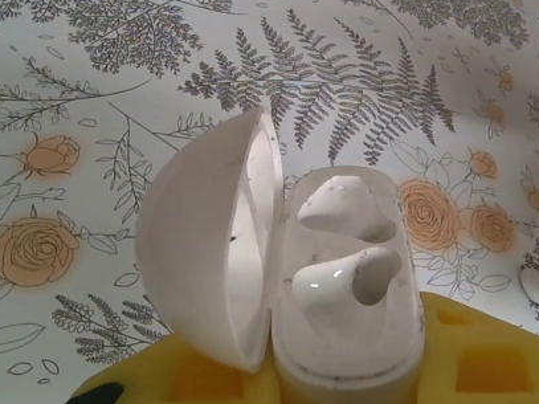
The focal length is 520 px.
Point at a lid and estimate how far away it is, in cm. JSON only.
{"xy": [208, 240], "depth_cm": 6.0}
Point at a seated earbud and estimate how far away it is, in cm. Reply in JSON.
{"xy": [337, 281], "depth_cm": 7.1}
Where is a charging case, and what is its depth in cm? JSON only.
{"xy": [347, 353], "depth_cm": 6.2}
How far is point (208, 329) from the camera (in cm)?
6.0
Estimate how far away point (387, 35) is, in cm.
32.7
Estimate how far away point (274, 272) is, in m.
0.07
